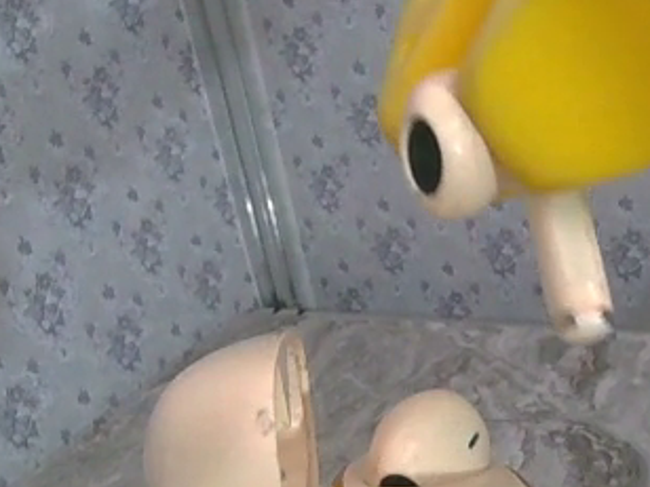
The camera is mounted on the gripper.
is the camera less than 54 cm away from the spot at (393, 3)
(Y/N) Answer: N
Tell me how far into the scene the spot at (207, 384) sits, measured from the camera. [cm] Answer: 8.0 cm
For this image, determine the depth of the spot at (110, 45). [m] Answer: 0.714 m
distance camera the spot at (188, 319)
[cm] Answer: 78.4 cm
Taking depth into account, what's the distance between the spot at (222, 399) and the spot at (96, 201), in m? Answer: 0.643 m
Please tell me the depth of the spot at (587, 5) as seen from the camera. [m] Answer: 0.065 m
